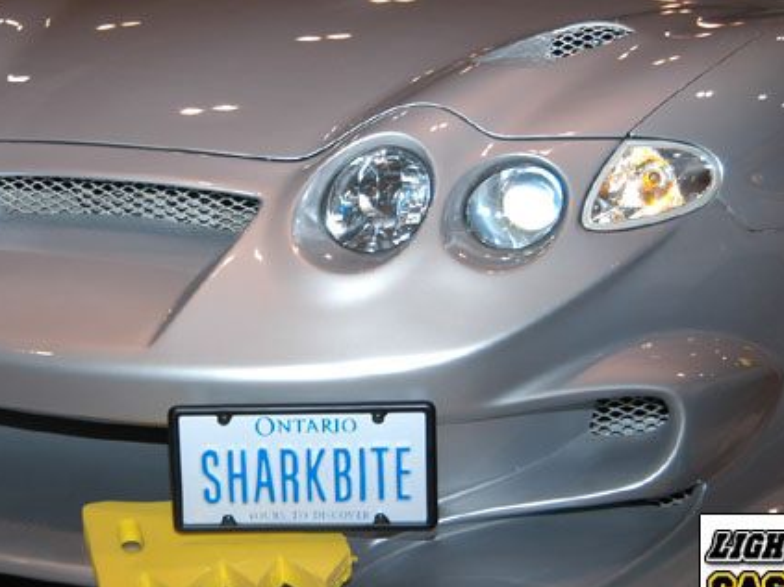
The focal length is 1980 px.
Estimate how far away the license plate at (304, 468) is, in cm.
233.5
